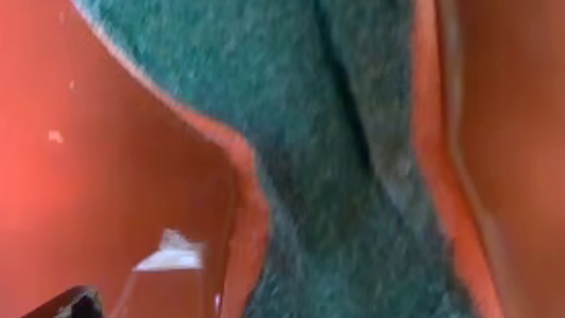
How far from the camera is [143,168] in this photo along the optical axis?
123 mm

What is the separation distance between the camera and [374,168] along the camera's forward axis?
9.8 centimetres

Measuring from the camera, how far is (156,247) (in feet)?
0.418

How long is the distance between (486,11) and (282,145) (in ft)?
0.145

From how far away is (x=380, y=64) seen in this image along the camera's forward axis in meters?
0.093

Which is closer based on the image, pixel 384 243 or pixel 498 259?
pixel 384 243

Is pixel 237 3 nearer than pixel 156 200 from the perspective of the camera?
Yes

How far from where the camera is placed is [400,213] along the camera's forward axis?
100 millimetres

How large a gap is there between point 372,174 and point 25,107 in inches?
2.45

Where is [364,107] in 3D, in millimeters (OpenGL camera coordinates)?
(12, 8, -95)

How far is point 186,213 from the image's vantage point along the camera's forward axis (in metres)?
0.125

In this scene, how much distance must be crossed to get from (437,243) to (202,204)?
0.045 meters

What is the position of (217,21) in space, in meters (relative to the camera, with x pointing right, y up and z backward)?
(-0.009, 0.019, -0.092)

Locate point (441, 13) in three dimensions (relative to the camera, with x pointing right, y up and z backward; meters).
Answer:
(0.027, 0.025, -0.110)

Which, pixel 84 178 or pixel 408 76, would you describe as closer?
pixel 408 76

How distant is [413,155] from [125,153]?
0.173 ft

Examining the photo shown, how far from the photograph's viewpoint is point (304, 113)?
9.5 centimetres

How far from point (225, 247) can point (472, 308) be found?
0.152 ft

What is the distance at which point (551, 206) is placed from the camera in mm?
121

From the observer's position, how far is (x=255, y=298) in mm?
106

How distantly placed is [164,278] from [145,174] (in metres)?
0.020
